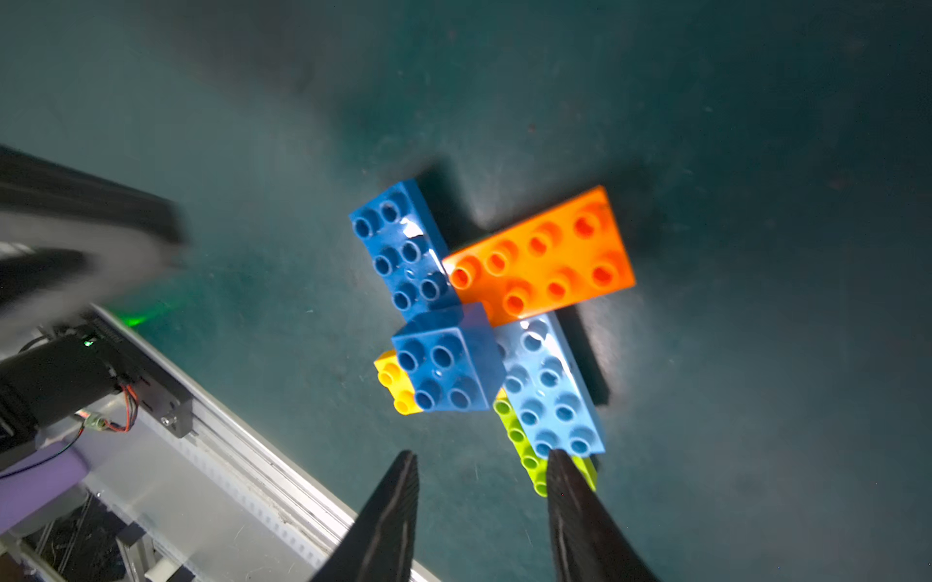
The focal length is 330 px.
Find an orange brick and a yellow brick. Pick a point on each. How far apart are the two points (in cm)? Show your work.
Orange brick: pixel (555, 261), depth ≈ 11.5 cm
Yellow brick: pixel (393, 379), depth ≈ 16.6 cm
Offset across the image ≈ 8.6 cm
Depth offset = 16.6 - 11.5 = 5.1 cm
Total distance = √(offset across the image² + depth offset²) = √(8.6² + 5.1²) = 10.0 cm
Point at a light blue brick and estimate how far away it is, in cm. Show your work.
Location: (548, 395)
Edges: (517, 321), (573, 454)
Size in the image = √((573 - 517)² + (454 - 321)²) = 144 px
True size ≈ 6.2 cm
Depth = focal length · true size / size in the image = 330 · 6.2 / 144 = 14.2 cm
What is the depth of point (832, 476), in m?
0.13
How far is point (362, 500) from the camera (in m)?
0.27
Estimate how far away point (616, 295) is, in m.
0.14
